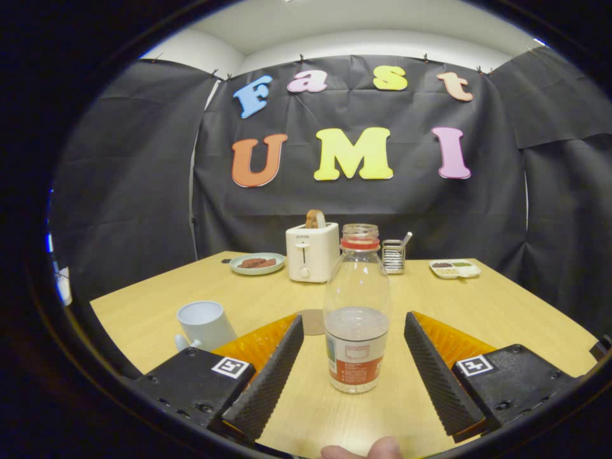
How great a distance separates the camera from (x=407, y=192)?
74.9 cm

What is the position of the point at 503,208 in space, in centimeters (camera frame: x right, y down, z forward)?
(82.5, -11.8, 58.8)

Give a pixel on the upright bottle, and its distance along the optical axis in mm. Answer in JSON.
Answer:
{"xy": [357, 312], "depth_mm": 147}

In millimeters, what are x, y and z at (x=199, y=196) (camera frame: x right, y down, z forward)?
(-655, -229, 1131)

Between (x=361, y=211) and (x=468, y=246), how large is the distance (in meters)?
0.49

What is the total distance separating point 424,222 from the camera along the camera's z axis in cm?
73.1

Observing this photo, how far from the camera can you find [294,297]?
1.514 feet

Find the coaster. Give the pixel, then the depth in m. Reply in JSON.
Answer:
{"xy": [313, 321], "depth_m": 0.345}

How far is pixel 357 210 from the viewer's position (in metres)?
0.82

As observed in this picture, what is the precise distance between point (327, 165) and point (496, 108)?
1.00m

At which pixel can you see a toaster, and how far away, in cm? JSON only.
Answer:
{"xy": [312, 250], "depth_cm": 53.9}

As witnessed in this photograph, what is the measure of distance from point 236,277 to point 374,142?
32.19 inches

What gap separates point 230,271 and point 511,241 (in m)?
1.17

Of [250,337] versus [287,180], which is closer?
[250,337]

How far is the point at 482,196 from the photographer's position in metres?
0.63

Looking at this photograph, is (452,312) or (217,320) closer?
(217,320)

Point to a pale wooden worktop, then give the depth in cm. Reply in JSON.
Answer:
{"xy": [512, 312], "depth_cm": 21.4}

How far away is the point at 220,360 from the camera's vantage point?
72 mm

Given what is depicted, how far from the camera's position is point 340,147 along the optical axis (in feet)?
2.84

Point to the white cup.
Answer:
(204, 324)

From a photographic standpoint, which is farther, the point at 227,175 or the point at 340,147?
the point at 227,175

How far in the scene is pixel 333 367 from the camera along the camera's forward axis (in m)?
0.17
